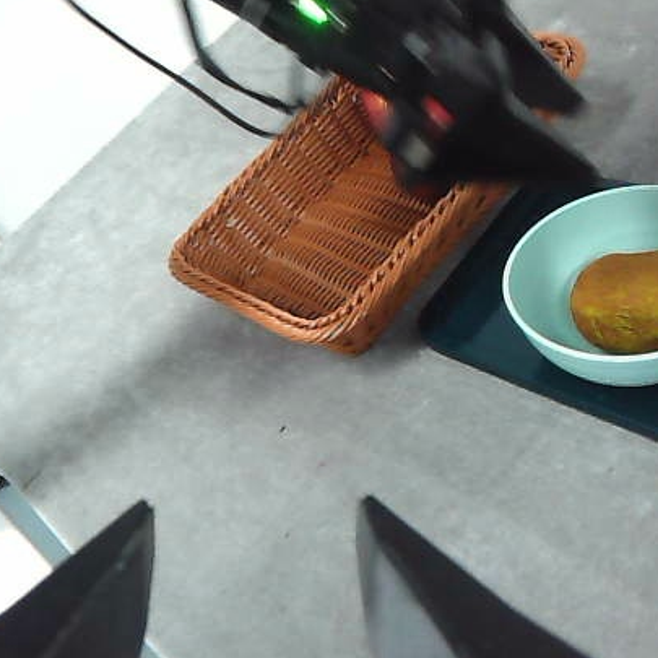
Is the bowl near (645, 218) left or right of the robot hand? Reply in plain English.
To grasp the bowl near (645, 218), the jaws have to slide right.
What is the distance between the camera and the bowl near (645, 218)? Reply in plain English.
Looking through the camera, the bowl near (645, 218) is about 0.41 m away.
